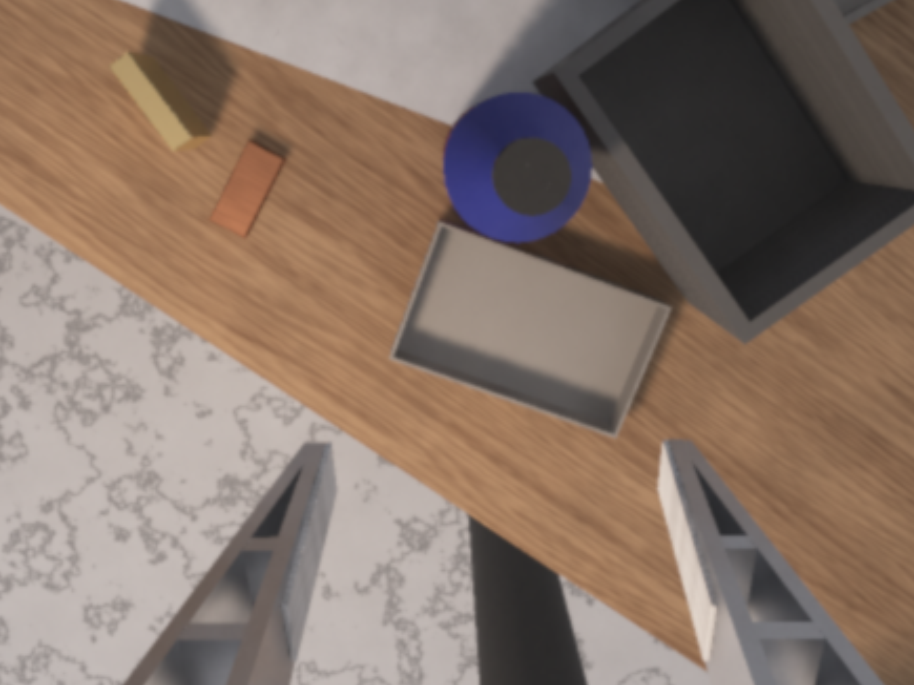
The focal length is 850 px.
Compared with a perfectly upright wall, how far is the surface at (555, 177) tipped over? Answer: 90 degrees
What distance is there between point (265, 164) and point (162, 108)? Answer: 6.9 centimetres
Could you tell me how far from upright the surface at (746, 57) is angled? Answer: 90 degrees
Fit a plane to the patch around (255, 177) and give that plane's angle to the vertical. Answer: 90 degrees
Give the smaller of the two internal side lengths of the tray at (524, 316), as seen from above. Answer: 8.8 centimetres
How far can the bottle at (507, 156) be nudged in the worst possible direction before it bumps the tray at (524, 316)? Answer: 1.5 centimetres
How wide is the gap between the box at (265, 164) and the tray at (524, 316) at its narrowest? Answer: 10.2 centimetres
